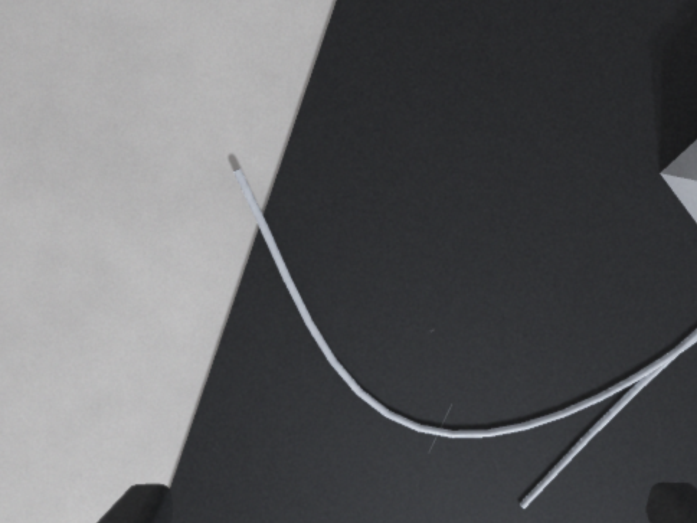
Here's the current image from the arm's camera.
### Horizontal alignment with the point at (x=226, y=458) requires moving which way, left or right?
Left.

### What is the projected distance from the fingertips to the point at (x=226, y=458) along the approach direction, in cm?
18.9 cm.

